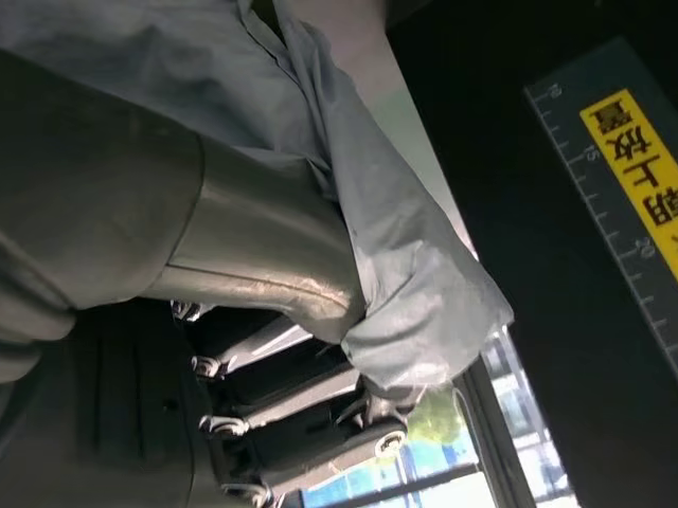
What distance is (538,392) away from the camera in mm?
194

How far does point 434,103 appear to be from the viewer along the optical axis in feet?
0.871

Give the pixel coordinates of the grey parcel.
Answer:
[392, 255]

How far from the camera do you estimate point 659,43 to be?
21.5 cm

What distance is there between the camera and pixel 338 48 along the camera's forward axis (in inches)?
12.59

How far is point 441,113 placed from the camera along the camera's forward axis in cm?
26.1

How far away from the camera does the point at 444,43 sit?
27.6 centimetres
